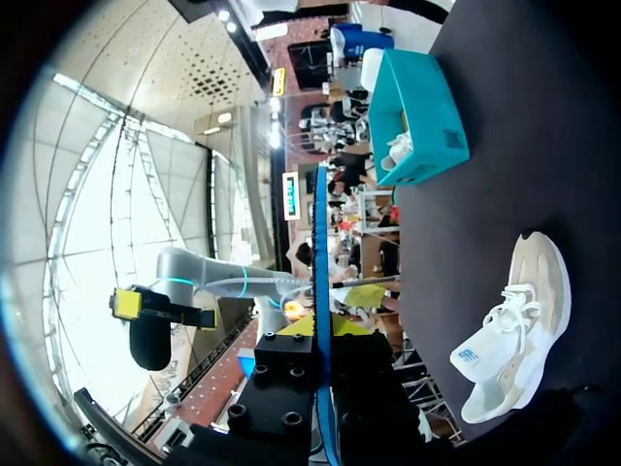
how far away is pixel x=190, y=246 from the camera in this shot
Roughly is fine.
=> Approximately 15ft
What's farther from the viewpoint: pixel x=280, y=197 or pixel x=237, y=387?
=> Pixel x=280, y=197
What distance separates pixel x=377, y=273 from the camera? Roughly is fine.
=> Approximately 9ft
